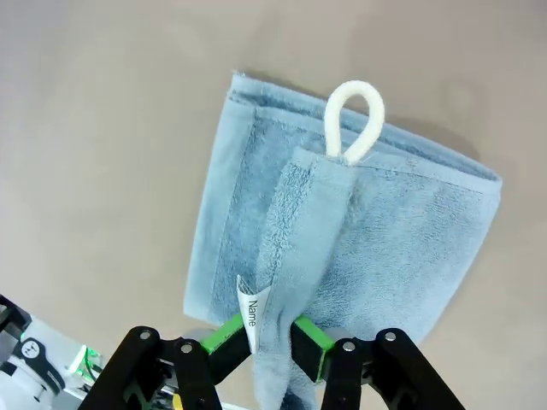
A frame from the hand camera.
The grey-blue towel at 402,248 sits 177 millimetres from the camera.
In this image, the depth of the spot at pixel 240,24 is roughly 144 millimetres.
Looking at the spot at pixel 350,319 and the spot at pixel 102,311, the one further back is the spot at pixel 102,311.
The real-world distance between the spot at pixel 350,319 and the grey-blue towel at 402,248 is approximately 54 millimetres.
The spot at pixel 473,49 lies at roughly 130 millimetres from the camera.
